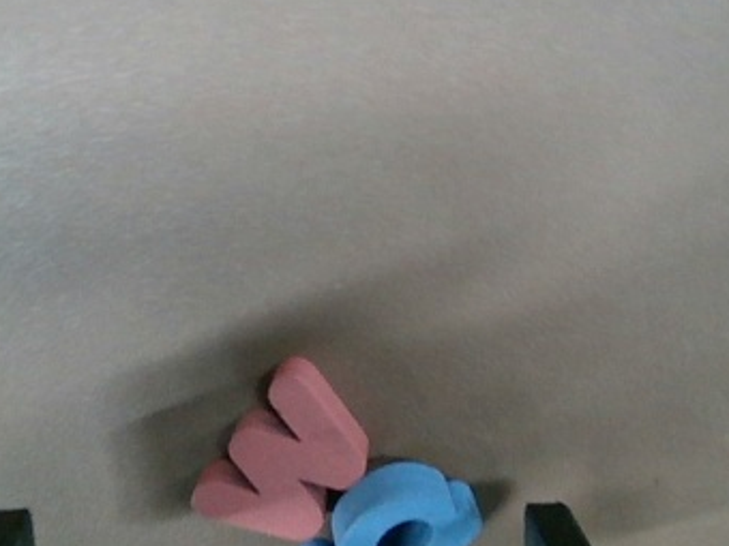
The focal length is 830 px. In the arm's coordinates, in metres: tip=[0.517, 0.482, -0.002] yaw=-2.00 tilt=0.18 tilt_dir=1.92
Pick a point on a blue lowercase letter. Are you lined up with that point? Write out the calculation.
Blue lowercase letter: pixel (387, 544)
Where the gripper would land: (282, 517)
Gap right in the picture: about 0.020 m
Gap up in the picture: about -0.003 m
Picture right, in the arm's axes = (cos(yaw), sin(yaw)) = (cos(-2.00), sin(-2.00)) = (-0.416, -0.909)
Picture up, in the arm's axes = (-sin(yaw), cos(yaw)) = (0.909, -0.416)
Move = gap right * picture right + gap up * picture up = 0.020 * (-0.416, -0.909) + (-0.003) * (0.909, -0.416) = (-0.011, -0.017) m
New position = tip + move = (0.517, 0.482) + (-0.011, -0.017) = (0.506, 0.465) m
Length of the move = sqrt((-0.011)^2 + (-0.017)^2) = 0.02025 m
Lined up (within 0.02 m)? 0.02025 >= 0.02, so no
